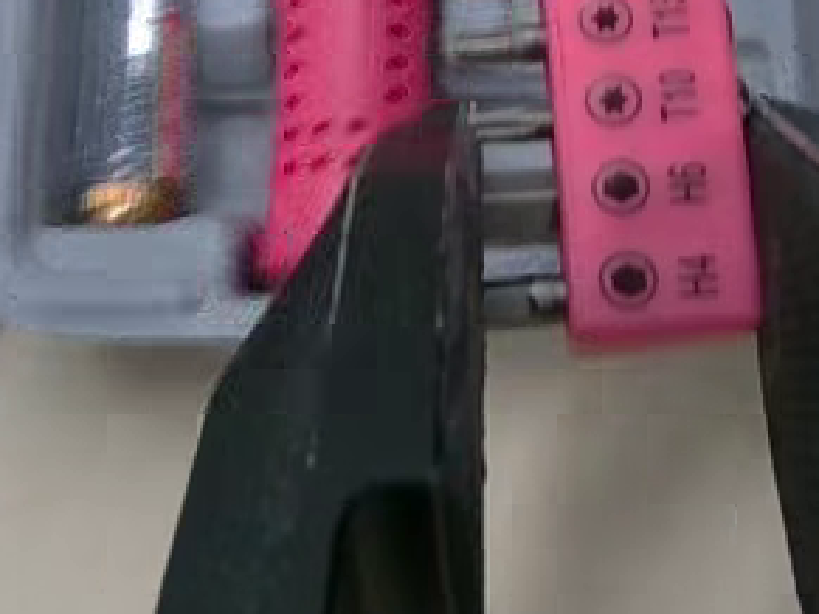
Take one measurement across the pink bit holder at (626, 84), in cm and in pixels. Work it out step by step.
Actual size: about 1.7 cm
Edges: (549, 93), (739, 73)
Apparent size = sqrt((739 - 549)^2 + (93 - 73)^2) = 191 px
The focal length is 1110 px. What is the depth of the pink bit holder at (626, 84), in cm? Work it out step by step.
Distance from the camera = focal length * actual size / apparent size = 1110 * 1.7 / 191 = 9.9 cm
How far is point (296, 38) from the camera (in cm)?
14.2
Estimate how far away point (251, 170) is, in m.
0.143
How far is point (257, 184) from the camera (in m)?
0.142
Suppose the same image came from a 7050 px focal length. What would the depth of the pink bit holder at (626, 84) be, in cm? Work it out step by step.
Distance from the camera = focal length * actual size / apparent size = 7050 * 1.7 / 191 = 62.7 cm
